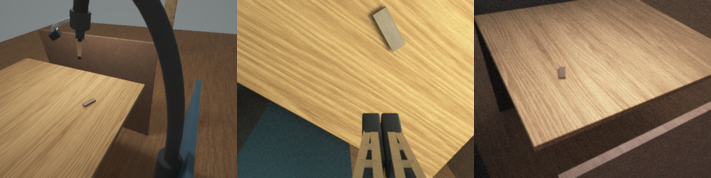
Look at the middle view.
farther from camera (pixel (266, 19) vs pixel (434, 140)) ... pixel (434, 140)
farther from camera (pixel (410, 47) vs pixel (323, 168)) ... pixel (323, 168)
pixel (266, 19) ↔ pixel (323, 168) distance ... 598 millimeters
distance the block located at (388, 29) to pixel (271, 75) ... 222 millimeters
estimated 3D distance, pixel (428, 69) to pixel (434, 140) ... 160 millimeters
